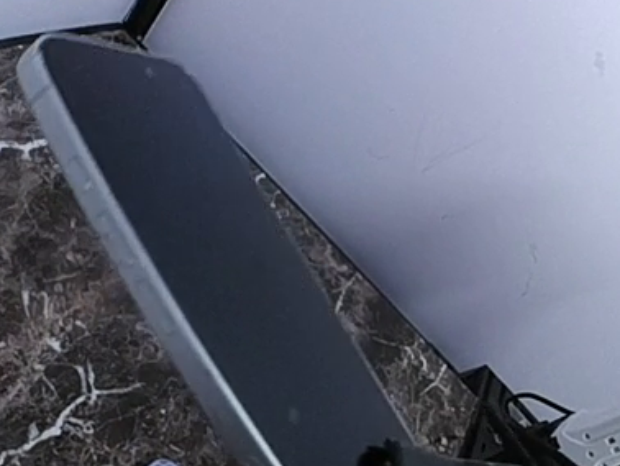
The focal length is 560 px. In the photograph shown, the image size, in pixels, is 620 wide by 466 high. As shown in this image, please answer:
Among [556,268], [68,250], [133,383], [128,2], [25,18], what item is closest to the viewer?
[133,383]

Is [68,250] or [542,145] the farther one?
[542,145]

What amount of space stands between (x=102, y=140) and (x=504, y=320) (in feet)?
2.348

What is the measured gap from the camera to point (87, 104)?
4.05 inches

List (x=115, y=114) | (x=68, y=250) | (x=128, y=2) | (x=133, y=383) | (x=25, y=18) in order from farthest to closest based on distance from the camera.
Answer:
(x=128, y=2) → (x=25, y=18) → (x=68, y=250) → (x=133, y=383) → (x=115, y=114)

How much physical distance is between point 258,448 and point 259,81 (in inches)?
28.25

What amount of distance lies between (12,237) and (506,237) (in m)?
0.569

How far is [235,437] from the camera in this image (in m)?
0.097

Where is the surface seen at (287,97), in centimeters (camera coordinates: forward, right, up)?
(75.8, -3.0, 18.5)

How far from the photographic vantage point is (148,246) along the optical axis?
0.098 m

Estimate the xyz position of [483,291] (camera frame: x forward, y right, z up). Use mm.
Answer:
(734, 234, -77)

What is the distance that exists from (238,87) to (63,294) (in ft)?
1.477

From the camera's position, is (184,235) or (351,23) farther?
(351,23)

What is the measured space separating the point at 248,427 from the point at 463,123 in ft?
2.081

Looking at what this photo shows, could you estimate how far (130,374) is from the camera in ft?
1.386

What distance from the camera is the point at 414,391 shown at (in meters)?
0.636

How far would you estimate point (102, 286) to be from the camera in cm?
45.9

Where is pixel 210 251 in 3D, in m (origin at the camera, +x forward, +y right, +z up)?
(0.118, -0.021, -0.004)

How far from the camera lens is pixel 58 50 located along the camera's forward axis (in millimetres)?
102

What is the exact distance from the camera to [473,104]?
660mm

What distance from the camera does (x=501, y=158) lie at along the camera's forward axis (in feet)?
2.187

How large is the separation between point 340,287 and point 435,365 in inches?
6.45

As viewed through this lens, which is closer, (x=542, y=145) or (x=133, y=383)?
(x=133, y=383)
